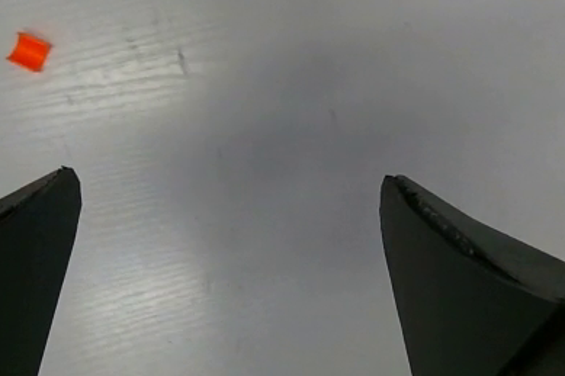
[request] Quick check: fingertips to the small orange lego, along the approach axis, how far? No need to be exact. Don't use digits.
[reply] Thirteen centimetres.
[request] Find the left/right offset of the small orange lego relative to the tips of the gripper. No need to be exact. Don't use digits.
[reply] Eleven centimetres left.
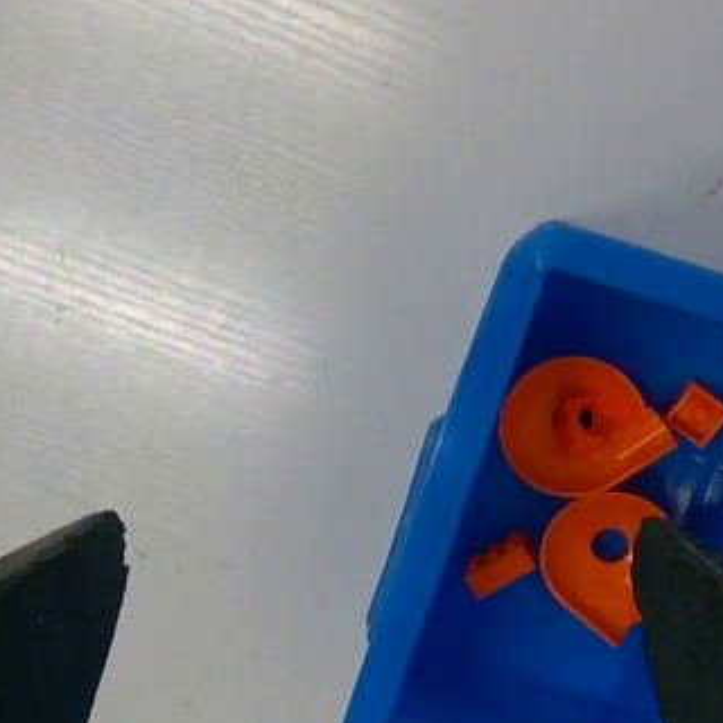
[request] Quick check: fingertips to the round orange plastic lego at pixel <581, 563>, along the approach axis, how far? No need to be exact. Don't use digits.
[reply] Eight centimetres.
[request] Find the left/right offset of the small orange lego at pixel <697, 416> relative to the tips of the gripper. No need to be exact. Don't use digits.
[reply] Ten centimetres right.
